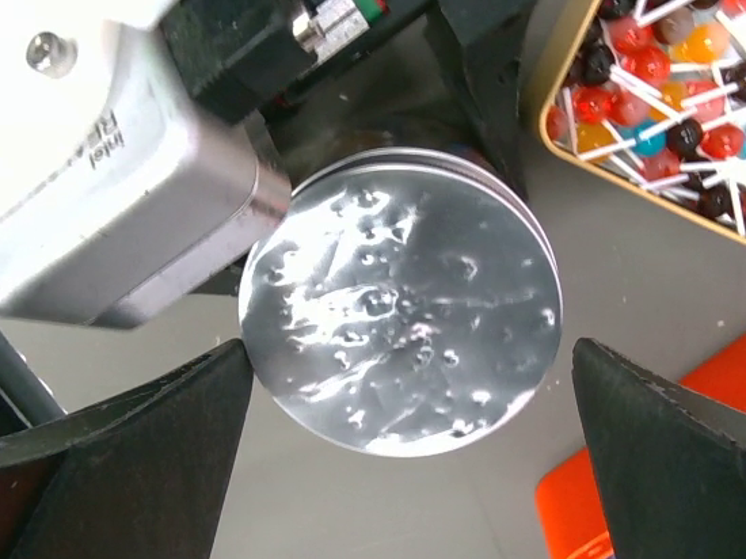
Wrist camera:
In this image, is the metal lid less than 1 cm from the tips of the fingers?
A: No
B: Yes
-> A: No
